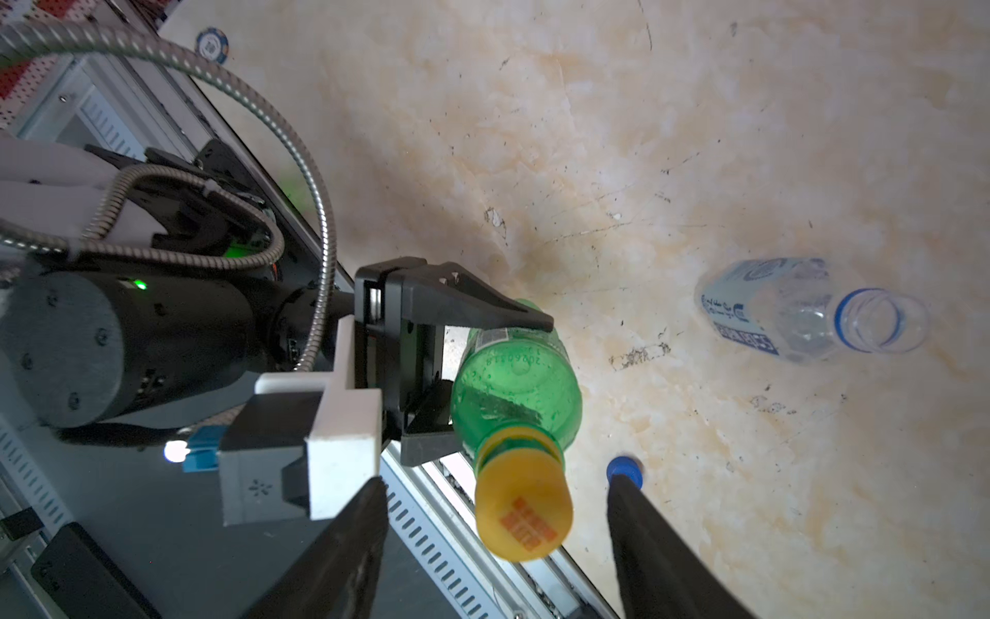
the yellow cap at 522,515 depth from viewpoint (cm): 9
